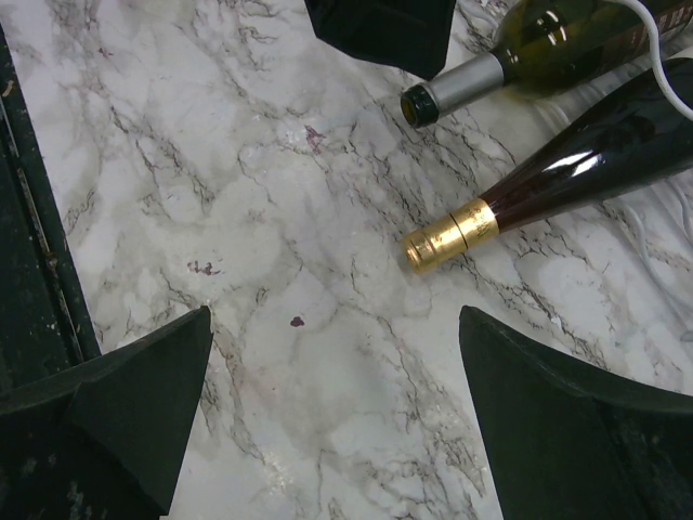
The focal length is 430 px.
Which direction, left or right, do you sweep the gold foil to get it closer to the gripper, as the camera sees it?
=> left
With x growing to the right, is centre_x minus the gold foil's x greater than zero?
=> no
